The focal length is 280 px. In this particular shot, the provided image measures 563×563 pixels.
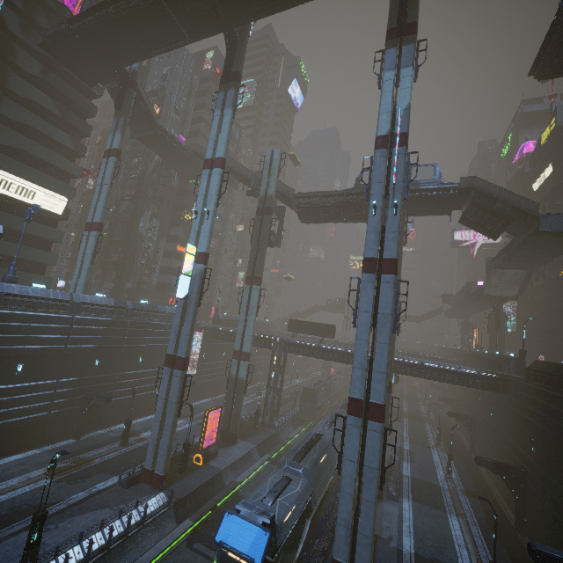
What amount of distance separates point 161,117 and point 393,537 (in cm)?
6325

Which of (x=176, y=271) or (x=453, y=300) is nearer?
(x=176, y=271)

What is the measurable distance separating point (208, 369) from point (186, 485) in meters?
24.1

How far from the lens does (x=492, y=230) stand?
28094mm

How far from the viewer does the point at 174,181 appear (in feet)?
175

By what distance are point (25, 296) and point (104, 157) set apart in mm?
18223

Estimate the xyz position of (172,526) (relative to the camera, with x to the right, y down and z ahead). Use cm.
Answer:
(-757, 1707, 1961)

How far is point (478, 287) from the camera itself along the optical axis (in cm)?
4669

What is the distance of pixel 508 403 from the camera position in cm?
2867

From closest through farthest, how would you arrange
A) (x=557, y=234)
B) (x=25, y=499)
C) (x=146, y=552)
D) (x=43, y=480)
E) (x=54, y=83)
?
(x=146, y=552)
(x=25, y=499)
(x=43, y=480)
(x=557, y=234)
(x=54, y=83)

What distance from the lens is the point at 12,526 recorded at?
1673 cm

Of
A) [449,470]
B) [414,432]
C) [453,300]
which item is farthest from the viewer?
[453,300]

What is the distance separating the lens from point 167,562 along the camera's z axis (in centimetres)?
1706

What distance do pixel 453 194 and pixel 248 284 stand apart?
957 inches

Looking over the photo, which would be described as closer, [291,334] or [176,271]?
[176,271]

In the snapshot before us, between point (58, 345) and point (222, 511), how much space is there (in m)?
20.6

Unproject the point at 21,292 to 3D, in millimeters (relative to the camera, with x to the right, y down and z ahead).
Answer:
(-21975, 930, 23797)

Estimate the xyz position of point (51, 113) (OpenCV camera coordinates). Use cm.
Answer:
(-2817, -2052, 3447)

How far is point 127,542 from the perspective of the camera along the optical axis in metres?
17.1

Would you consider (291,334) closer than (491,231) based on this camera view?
No

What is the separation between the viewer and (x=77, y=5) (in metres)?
36.0

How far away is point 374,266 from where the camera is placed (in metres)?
18.5

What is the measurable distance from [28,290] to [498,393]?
46326 mm
